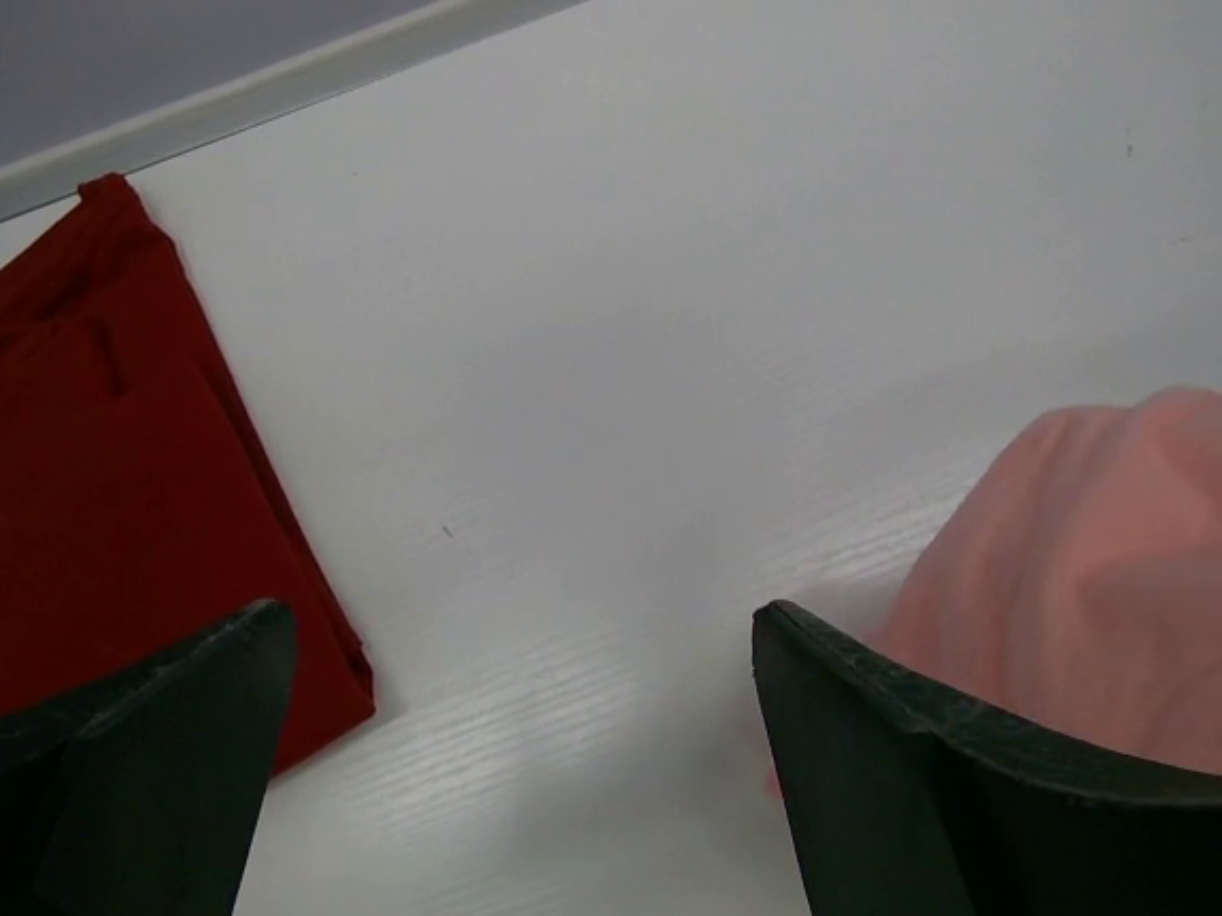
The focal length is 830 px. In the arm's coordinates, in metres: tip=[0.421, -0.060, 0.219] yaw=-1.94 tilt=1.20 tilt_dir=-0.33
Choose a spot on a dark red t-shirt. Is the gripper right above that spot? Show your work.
Dark red t-shirt: at (49, 489)
Where the gripper would land: (586, 711)
Gap right in the image: about -0.222 m
Gap up in the image: about 0.090 m
Image right, in the arm's axes = (cos(yaw), sin(yaw)) = (cos(-1.94), sin(-1.94)) = (-0.361, -0.933)
Image up, in the arm's axes = (-sin(yaw), cos(yaw)) = (0.933, -0.361)
Move = gap right * image right + gap up * image up = -0.222 * (-0.361, -0.933) + 0.090 * (0.933, -0.361) = (0.164, 0.175) m
Goal = tip + move = (0.421, -0.060) + (0.164, 0.175) = (0.585, 0.115) m
Distance to move = sqrt(0.164^2 + 0.175^2) = 0.240 m
Lined up (within 0.02 m)? 0.240 >= 0.02, so no
